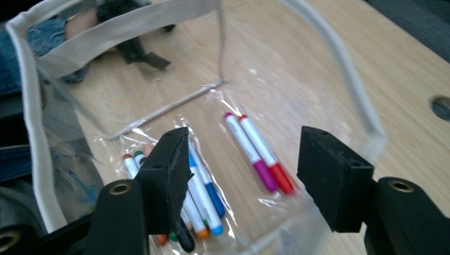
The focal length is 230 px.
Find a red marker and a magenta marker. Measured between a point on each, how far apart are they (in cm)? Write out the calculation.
Red marker: pixel (277, 170), depth ≈ 31.4 cm
Magenta marker: pixel (260, 166), depth ≈ 31.7 cm
Offset in the image plane ≈ 2.3 cm
Depth offset = 31.7 - 31.4 = 0.3 cm
Distance = √(offset in the image plane² + depth offset²) = √(2.3² + 0.3²) = 2.3 cm
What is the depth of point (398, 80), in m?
0.398
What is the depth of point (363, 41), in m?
0.437
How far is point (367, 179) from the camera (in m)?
0.070
